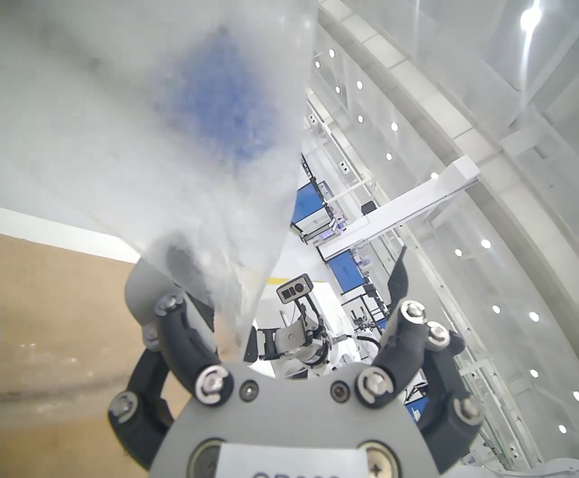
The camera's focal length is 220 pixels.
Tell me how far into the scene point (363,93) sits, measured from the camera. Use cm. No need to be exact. 570 centimeters.
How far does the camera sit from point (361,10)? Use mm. The depth is 4913 millimeters.
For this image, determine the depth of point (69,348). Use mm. Around 265 millimeters.
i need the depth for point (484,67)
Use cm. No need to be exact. Around 402 centimeters.
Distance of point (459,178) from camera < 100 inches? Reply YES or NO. NO.
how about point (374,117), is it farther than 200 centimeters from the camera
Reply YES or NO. YES.
